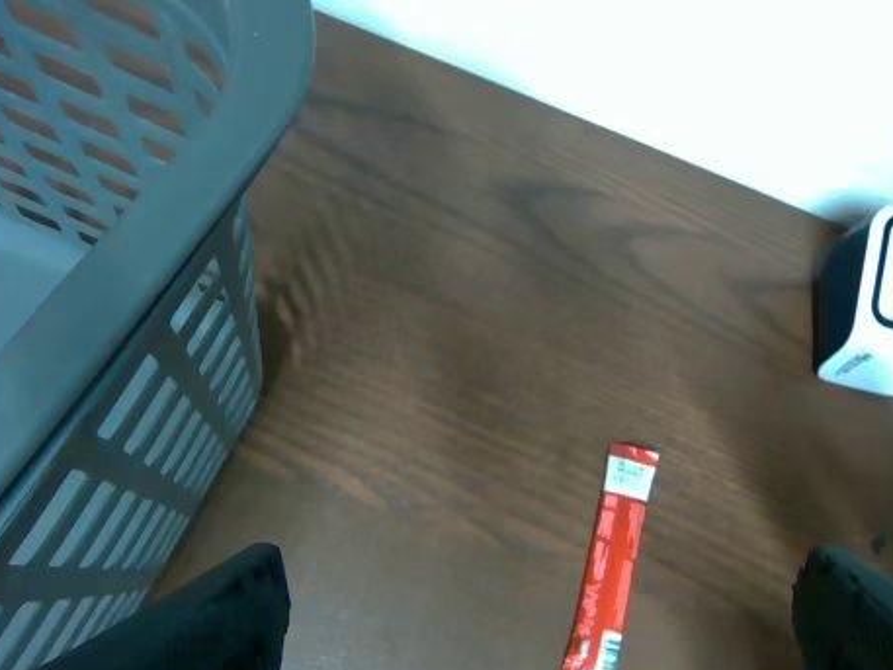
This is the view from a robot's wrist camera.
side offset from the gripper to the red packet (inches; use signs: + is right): +1.2
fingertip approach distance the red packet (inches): 7.4
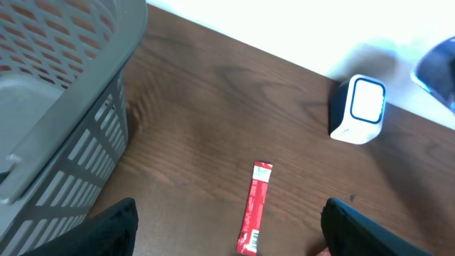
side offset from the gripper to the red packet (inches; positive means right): +1.2
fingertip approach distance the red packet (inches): 7.3
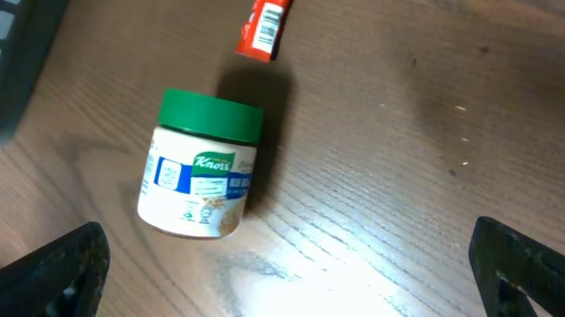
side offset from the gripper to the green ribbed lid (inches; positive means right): -1.8
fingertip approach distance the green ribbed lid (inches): 4.6
